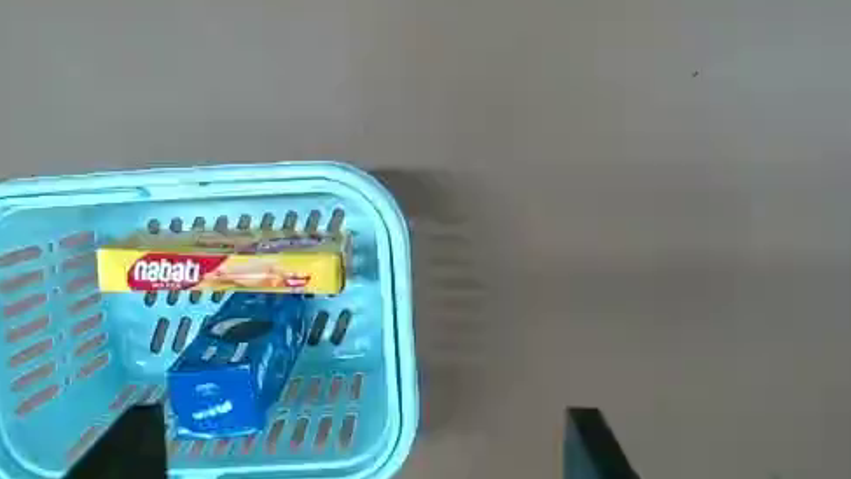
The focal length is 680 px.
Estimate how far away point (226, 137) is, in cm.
62.5
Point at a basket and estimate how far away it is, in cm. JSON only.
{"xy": [49, 355], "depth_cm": 54.8}
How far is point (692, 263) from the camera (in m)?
0.623
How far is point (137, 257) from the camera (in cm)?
54.1
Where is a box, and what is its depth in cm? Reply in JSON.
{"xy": [233, 371], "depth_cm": 46.1}
